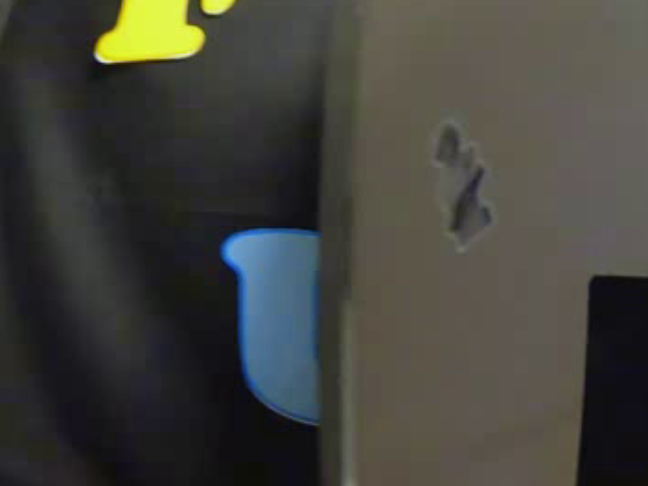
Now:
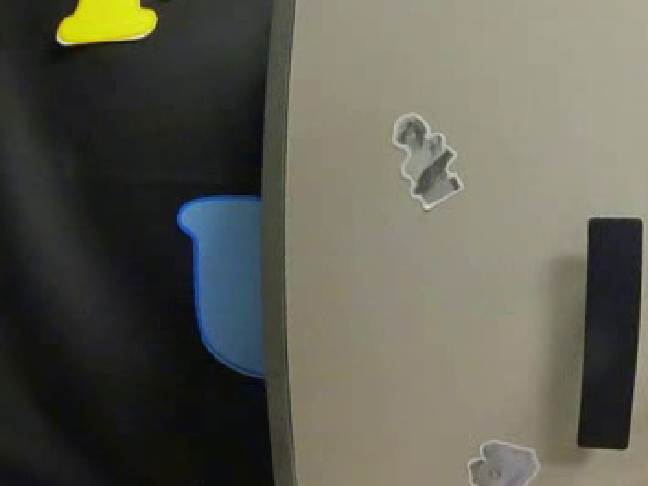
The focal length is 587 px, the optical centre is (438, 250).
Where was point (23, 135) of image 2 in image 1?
[60, 156]
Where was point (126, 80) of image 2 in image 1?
[171, 102]
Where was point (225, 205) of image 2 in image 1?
[275, 239]
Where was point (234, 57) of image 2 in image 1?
[288, 80]
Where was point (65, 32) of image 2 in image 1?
[105, 49]
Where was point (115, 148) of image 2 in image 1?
[158, 172]
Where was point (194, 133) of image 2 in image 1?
[242, 161]
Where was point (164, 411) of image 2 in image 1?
[206, 452]
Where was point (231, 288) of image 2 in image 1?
[279, 329]
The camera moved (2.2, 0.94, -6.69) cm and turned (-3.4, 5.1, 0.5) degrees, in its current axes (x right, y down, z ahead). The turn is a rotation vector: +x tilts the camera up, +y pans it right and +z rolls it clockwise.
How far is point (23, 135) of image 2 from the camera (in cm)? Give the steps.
Same point in image 1: (60, 156)
Lens distortion: too large to triangulate
Depth: about 77.0 cm
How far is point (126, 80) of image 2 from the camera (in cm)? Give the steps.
Same point in image 1: (171, 102)
Lens distortion: too large to triangulate
Depth: about 82.8 cm
